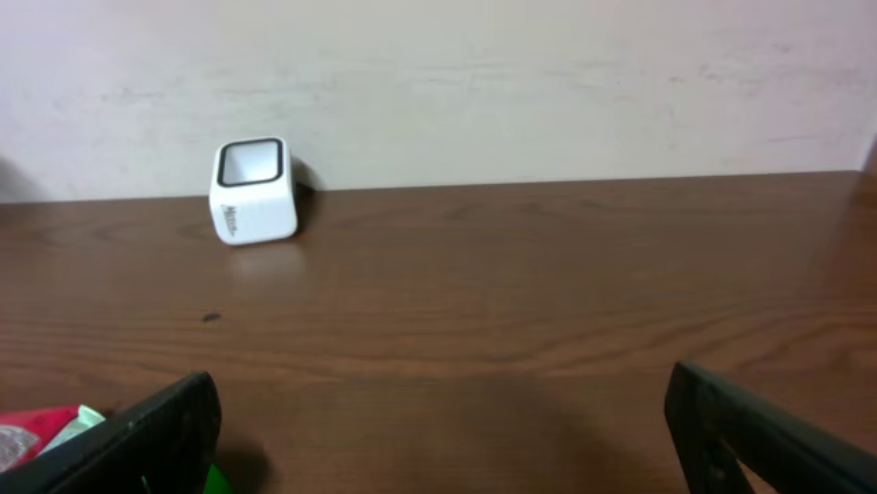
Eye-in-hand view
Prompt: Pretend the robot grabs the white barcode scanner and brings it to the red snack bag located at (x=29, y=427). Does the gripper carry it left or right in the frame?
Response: left

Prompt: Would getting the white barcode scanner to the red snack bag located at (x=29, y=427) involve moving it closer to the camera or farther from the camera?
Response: closer

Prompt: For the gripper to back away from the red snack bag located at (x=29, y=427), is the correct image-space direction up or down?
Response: up

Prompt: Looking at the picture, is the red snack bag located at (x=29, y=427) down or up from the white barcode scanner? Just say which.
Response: down

